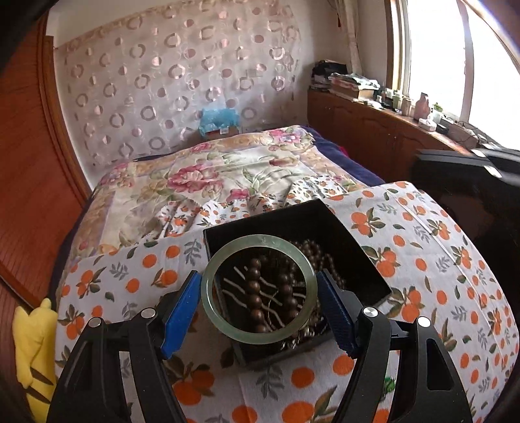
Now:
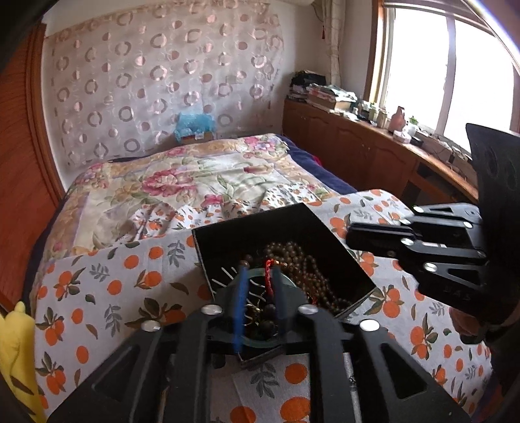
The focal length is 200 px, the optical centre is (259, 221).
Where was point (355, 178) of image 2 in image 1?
[382, 169]
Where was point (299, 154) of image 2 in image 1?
[325, 145]
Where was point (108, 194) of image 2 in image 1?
[134, 192]
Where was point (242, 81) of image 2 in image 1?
[263, 74]
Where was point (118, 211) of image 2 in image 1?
[144, 209]
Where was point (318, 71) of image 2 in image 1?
[339, 60]
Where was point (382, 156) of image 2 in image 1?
[409, 144]
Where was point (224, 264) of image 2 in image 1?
[237, 263]
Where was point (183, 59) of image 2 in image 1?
[200, 56]
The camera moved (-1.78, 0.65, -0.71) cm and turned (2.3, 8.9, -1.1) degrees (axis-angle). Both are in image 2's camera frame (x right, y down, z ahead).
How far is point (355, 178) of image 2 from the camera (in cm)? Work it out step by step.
In image 1: (382, 169)
Lens distortion: too large to triangulate
Depth by eye: about 142.9 cm
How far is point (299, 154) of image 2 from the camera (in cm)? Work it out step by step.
In image 1: (325, 145)
Lens distortion: too large to triangulate
Depth by eye: about 120.6 cm
